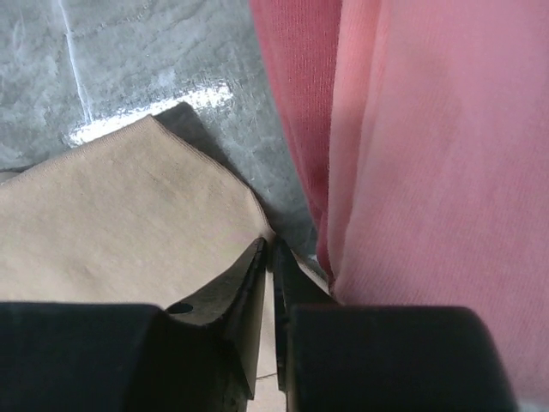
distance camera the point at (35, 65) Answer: approx. 13 cm
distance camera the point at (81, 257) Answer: approx. 16 cm
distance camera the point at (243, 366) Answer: approx. 7 cm
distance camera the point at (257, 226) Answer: approx. 15 cm
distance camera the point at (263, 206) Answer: approx. 14 cm
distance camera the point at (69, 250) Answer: approx. 16 cm
